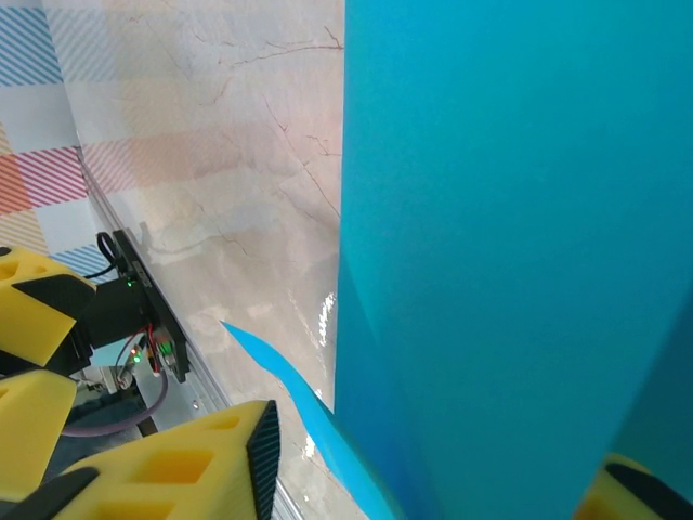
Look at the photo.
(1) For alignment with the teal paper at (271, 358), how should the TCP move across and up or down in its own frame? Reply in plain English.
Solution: The sideways and vertical offset from the gripper's axis to the teal paper at (271, 358) is 3.8 cm to the left and 6.7 cm down.
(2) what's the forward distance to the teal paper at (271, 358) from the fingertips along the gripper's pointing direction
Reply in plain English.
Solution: The teal paper at (271, 358) lies ahead of the gripper tips, along the gripper axis, by 10.5 cm.
